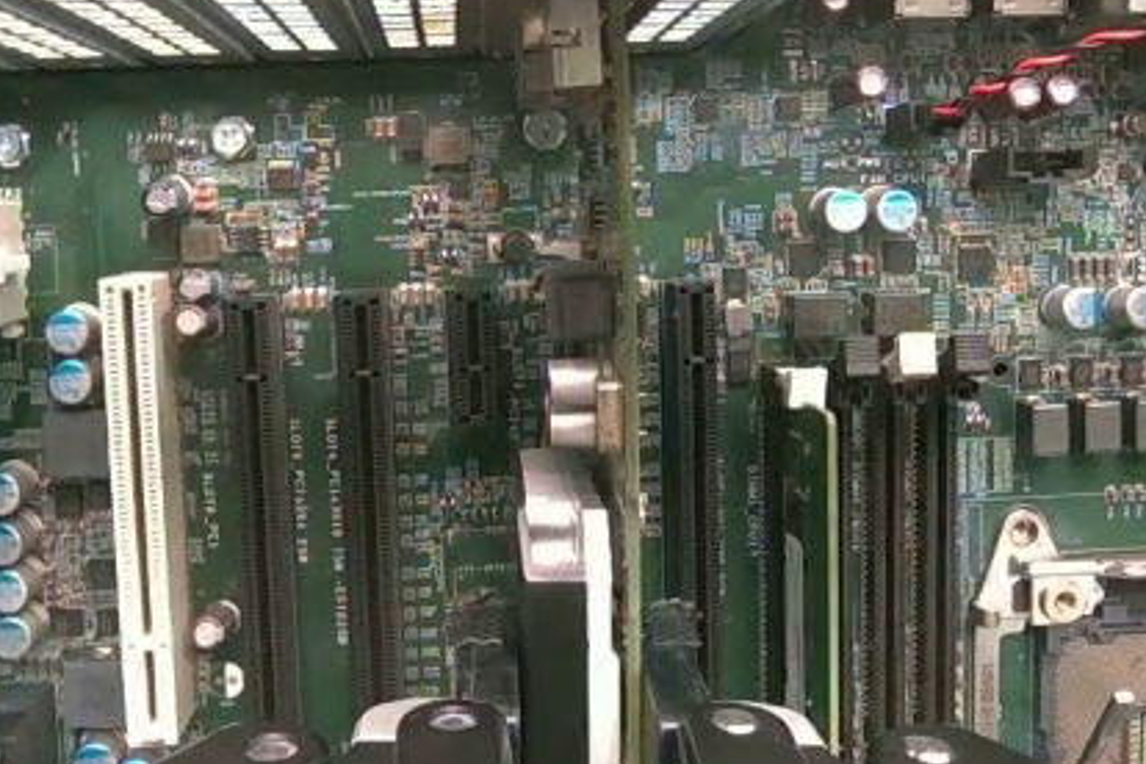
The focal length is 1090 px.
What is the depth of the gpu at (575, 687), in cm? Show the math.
Actual size ≈ 1.2 cm
Edge pixels: (520, 688), (617, 687)
Apparent size = √((617 - 520)² + (688 - 687)²) = 97 px
Depth = focal length × actual size / apparent size = 1090 × 1.2 / 97 = 13.5 cm
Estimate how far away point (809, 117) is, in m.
0.209
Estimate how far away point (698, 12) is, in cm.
16.5
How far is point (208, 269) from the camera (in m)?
0.205
